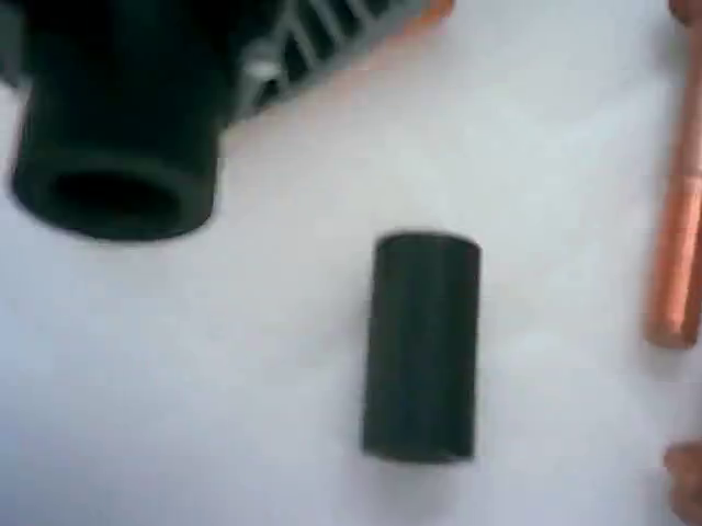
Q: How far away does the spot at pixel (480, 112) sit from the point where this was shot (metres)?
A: 0.18 metres
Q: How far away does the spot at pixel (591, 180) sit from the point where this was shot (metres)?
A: 0.18 metres
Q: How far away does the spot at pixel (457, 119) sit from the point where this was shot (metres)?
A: 0.18 metres
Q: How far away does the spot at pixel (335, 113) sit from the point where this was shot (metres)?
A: 0.18 metres
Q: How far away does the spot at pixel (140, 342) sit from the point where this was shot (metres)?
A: 0.19 metres
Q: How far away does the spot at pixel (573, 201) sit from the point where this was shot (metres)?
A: 0.18 metres
